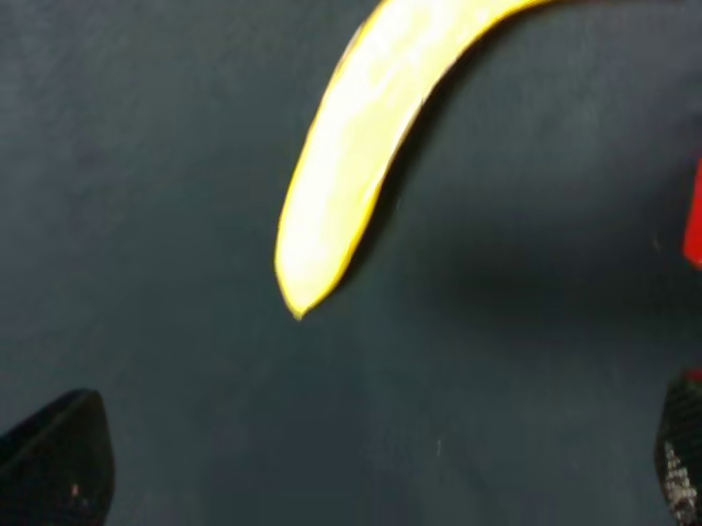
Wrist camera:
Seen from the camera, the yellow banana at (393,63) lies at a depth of 23 centimeters.
